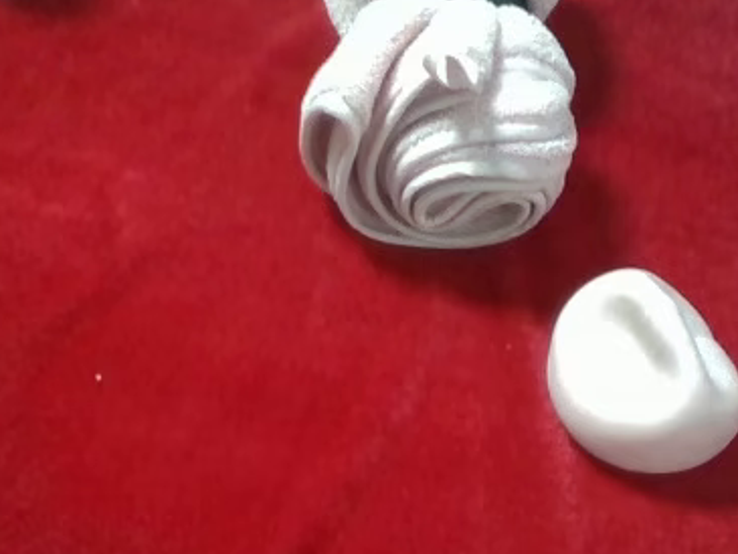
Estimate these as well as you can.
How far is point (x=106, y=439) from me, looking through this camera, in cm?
~43.0 centimetres

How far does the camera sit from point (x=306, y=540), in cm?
~40.8 centimetres

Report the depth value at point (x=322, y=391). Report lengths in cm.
~44.4 centimetres

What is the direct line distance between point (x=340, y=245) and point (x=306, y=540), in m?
~0.128 metres

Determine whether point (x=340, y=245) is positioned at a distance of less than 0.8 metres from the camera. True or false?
true

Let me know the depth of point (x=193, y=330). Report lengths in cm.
~45.9 centimetres

